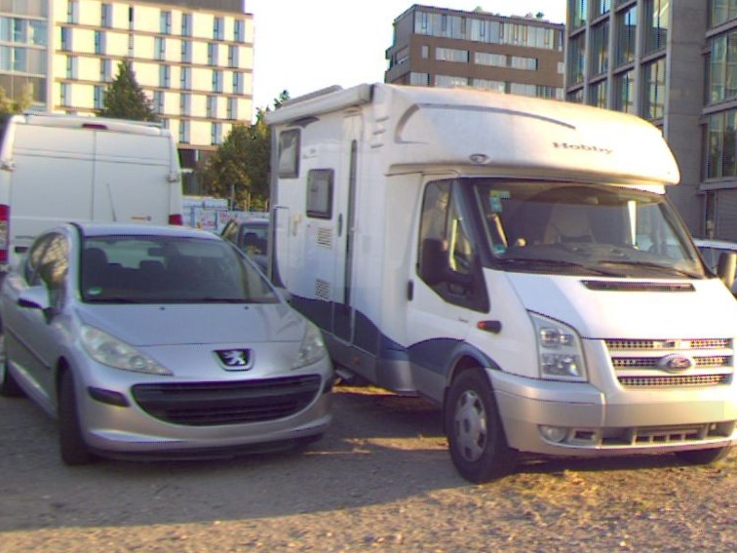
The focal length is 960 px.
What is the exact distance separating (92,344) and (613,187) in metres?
3.66

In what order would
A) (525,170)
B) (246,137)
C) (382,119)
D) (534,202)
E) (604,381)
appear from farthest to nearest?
1. (246,137)
2. (534,202)
3. (382,119)
4. (525,170)
5. (604,381)

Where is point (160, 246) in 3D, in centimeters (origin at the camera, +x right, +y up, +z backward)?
(-150, 22, -749)

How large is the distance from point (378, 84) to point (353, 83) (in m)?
0.31

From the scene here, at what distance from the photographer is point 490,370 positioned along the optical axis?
584 cm

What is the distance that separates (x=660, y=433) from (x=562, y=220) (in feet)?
8.12

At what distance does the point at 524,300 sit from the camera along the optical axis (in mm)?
5685

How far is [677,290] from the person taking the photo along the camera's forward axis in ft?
19.5

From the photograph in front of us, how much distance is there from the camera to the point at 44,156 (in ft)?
38.5

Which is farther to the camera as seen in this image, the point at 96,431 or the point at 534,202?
the point at 534,202

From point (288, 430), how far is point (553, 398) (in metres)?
1.99

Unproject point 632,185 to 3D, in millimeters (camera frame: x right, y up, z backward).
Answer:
(1954, 650, -6924)

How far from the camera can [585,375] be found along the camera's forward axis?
18.0ft

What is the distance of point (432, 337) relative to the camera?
6669 mm

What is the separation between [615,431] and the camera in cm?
560

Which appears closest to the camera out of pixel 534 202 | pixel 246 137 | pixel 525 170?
pixel 525 170

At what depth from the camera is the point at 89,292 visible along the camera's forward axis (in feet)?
22.2

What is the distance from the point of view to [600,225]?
772 cm

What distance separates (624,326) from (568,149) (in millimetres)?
1539

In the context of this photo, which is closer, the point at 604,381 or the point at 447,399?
the point at 604,381

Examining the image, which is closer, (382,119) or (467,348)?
(467,348)

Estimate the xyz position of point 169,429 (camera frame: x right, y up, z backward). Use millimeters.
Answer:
(-1164, -887, -6083)

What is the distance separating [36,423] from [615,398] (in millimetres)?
4234
